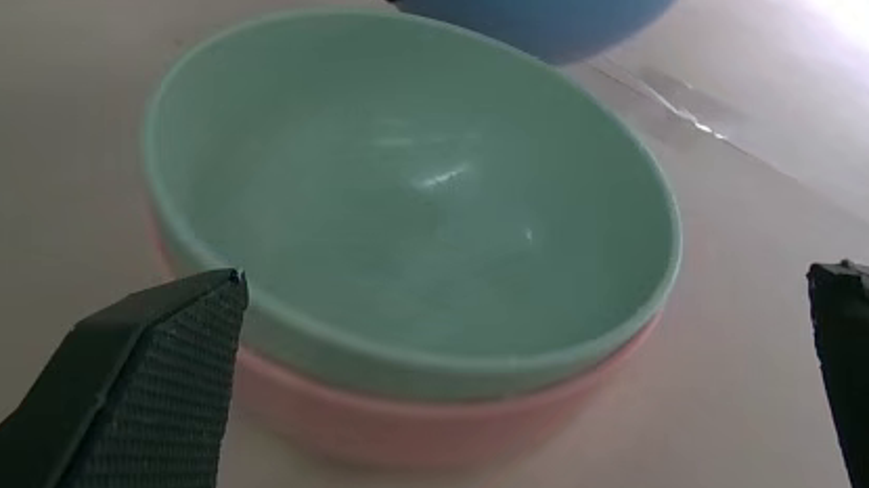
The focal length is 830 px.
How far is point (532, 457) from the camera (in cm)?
21.7
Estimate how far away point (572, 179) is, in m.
0.255
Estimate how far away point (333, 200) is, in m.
0.267
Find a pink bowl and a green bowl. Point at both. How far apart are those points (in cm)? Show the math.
Pink bowl: pixel (367, 430), depth ≈ 19.5 cm
Green bowl: pixel (447, 225), depth ≈ 27.0 cm
Difference in the image plane ≈ 5.0 cm
Depth difference = 27.0 - 19.5 = 7.5 cm
Total distance = √(difference in the image plane² + depth difference²) = √(5.0² + 7.5²) = 9.0 cm
